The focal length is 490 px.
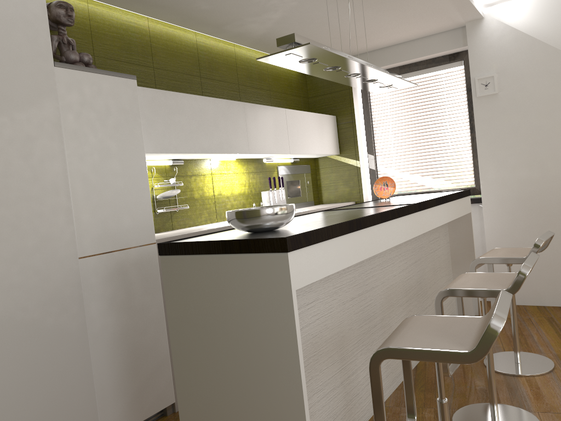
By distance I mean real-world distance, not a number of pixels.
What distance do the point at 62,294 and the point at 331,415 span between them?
145 centimetres

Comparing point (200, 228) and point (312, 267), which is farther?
point (200, 228)

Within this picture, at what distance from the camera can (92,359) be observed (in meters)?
2.56

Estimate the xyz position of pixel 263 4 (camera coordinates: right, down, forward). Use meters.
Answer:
(-0.13, -1.51, 3.56)

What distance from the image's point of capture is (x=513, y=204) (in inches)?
176

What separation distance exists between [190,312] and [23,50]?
1524mm

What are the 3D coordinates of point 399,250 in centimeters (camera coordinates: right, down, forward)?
(79, 27, 324)

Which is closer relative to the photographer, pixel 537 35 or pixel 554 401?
pixel 554 401

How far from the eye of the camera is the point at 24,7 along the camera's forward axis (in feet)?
7.80

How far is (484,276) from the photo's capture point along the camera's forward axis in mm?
2529

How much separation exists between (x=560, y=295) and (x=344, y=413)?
2897 mm

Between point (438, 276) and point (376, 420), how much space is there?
245 cm

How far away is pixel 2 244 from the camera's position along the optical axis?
2215mm

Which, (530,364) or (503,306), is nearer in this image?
(503,306)

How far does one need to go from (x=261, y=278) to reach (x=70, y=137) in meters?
1.42

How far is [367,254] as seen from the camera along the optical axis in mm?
2295

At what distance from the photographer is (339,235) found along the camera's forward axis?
2054mm

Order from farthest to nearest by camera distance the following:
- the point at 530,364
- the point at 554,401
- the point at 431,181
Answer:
1. the point at 431,181
2. the point at 530,364
3. the point at 554,401

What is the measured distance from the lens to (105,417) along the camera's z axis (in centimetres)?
260

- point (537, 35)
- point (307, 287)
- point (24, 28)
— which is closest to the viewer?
point (307, 287)

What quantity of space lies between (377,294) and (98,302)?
157 centimetres

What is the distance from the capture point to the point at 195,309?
6.56 ft

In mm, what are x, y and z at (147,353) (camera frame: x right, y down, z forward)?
(-786, 841, 2861)
